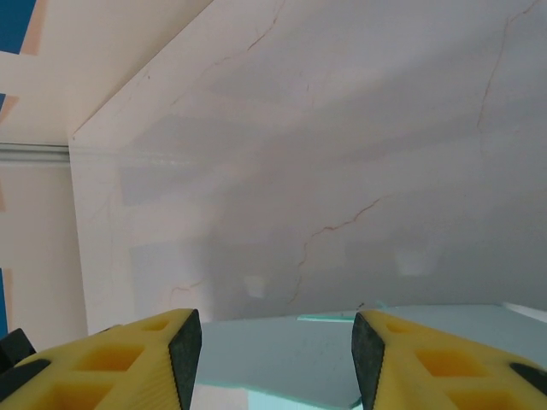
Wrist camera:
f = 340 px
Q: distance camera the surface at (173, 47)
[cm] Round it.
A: Maybe 38 cm.
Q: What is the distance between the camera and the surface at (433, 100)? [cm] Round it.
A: About 19 cm.
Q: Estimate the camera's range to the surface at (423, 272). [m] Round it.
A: Approximately 0.20 m.
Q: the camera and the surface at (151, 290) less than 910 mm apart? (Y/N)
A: Y
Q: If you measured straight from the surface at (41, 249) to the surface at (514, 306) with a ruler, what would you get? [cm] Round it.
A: My estimate is 82 cm.
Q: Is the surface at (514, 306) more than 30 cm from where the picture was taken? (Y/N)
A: N
